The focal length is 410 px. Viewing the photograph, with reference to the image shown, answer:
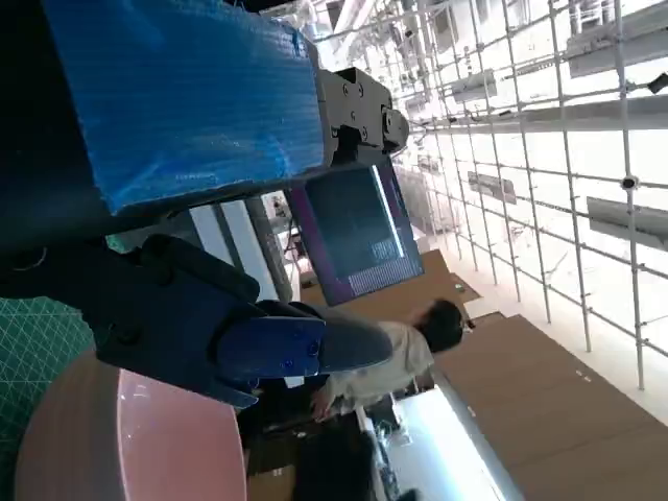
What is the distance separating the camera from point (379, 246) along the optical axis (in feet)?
4.602

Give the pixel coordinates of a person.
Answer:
(397, 350)

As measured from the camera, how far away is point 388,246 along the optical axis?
55.25 inches

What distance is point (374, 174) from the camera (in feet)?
4.379

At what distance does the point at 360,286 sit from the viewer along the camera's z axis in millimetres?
1445

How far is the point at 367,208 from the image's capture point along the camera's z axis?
4.474 ft

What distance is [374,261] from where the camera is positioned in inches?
55.81

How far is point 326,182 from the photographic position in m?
1.334

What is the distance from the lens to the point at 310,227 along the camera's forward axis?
4.513 feet
